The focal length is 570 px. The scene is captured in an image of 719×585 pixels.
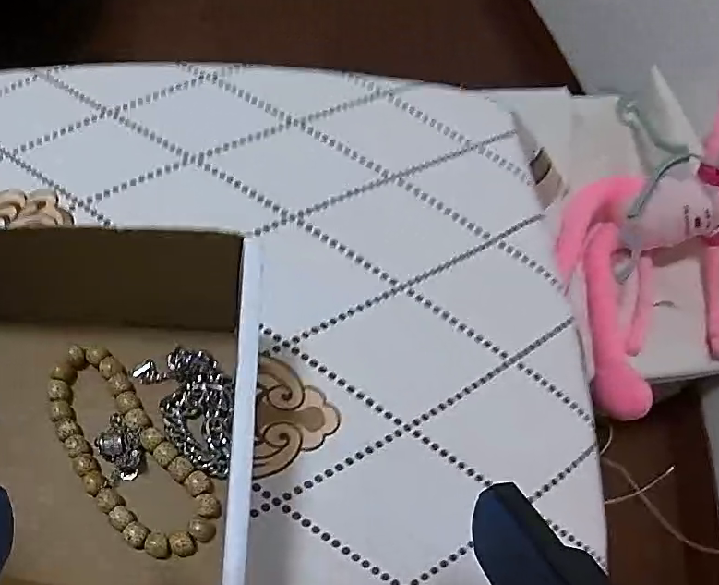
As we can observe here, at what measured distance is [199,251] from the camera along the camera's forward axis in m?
0.19

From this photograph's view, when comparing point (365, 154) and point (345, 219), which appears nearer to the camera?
point (345, 219)

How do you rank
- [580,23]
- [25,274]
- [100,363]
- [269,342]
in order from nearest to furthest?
1. [25,274]
2. [100,363]
3. [269,342]
4. [580,23]

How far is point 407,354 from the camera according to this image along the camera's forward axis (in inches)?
9.94

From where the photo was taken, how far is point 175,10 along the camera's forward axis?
103.7 cm

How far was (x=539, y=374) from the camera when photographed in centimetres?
26.2

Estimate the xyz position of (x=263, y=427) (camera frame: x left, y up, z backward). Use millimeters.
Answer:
(38, -54, -223)

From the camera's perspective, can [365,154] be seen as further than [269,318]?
Yes

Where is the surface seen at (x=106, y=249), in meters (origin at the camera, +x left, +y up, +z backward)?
(0.086, 0.015, -0.182)

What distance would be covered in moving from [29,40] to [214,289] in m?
1.07

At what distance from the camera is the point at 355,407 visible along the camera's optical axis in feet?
0.77

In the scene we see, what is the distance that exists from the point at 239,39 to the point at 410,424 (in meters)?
0.98

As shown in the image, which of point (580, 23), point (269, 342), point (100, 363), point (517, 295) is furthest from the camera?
point (580, 23)

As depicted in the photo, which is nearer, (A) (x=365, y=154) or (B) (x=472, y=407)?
(B) (x=472, y=407)

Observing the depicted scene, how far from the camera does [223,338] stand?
0.762 feet

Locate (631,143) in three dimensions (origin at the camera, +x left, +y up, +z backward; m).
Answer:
(-0.398, 0.211, -0.732)

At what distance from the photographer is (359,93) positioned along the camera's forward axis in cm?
33.2

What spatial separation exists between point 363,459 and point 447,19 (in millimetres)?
1205

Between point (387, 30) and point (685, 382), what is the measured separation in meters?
0.88

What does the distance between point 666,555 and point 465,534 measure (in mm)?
671

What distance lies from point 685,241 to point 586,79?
49.3cm

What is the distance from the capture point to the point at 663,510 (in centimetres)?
70.5

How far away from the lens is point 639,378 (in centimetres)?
50.6
